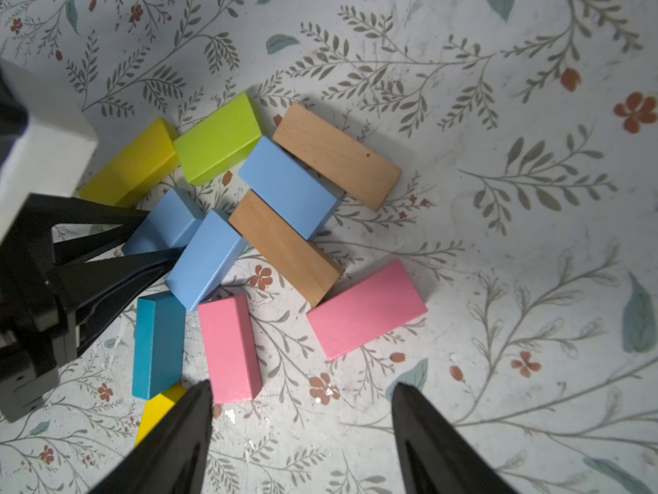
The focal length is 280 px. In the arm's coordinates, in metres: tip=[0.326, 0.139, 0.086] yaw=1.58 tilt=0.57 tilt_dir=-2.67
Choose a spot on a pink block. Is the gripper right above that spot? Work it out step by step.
Pink block: at (371, 309)
Spot straight below the gripper: (338, 344)
Error right in the picture ~ 0.018 m
Error up in the picture ~ 0.019 m
Picture right, in the arm's axes = (cos(yaw), sin(yaw)) = (cos(1.58), sin(1.58)) = (-0.009, 1.000)
Picture up, in the arm's axes = (-sin(yaw), cos(yaw)) = (-1.000, -0.009)
Move = error right * picture right + error up * picture up = 0.018 * (-0.009, 1.000) + 0.019 * (-1.000, -0.009) = (-0.019, 0.018) m
Target = tip + move = (0.326, 0.139) + (-0.019, 0.018) = (0.307, 0.157) m
Length of the move = sqrt((-0.019)**2 + 0.018**2) = 0.026 m
Lined up (within 0.02 m)? 0.026 >= 0.02, so no
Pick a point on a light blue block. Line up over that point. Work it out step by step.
Light blue block: at (214, 248)
Spot straight below the gripper: (338, 344)
Error right in the picture ~ -0.081 m
Error up in the picture ~ 0.051 m
Picture right, in the arm's axes = (cos(yaw), sin(yaw)) = (cos(1.58), sin(1.58)) = (-0.009, 1.000)
Picture up, in the arm's axes = (-sin(yaw), cos(yaw)) = (-1.000, -0.009)
Move = error right * picture right + error up * picture up = -0.081 * (-0.009, 1.000) + 0.051 * (-1.000, -0.009) = (-0.050, -0.081) m
Target = tip + move = (0.326, 0.139) + (-0.050, -0.081) = (0.276, 0.058) m
Length of the move = sqrt((-0.050)**2 + (-0.081)**2) = 0.095 m
Lined up already (within 0.02 m)? 0.095 >= 0.02, so no
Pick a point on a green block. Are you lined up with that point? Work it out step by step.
Green block: at (217, 145)
Spot straight below the gripper: (338, 344)
Error right in the picture ~ -0.079 m
Error up in the picture ~ 0.113 m
Picture right, in the arm's axes = (cos(yaw), sin(yaw)) = (cos(1.58), sin(1.58)) = (-0.009, 1.000)
Picture up, in the arm's axes = (-sin(yaw), cos(yaw)) = (-1.000, -0.009)
Move = error right * picture right + error up * picture up = -0.079 * (-0.009, 1.000) + 0.113 * (-1.000, -0.009) = (-0.112, -0.080) m
Target = tip + move = (0.326, 0.139) + (-0.112, -0.080) = (0.214, 0.059) m
Length of the move = sqrt((-0.112)**2 + (-0.080)**2) = 0.138 m
Lined up (within 0.02 m)? 0.138 >= 0.02, so no
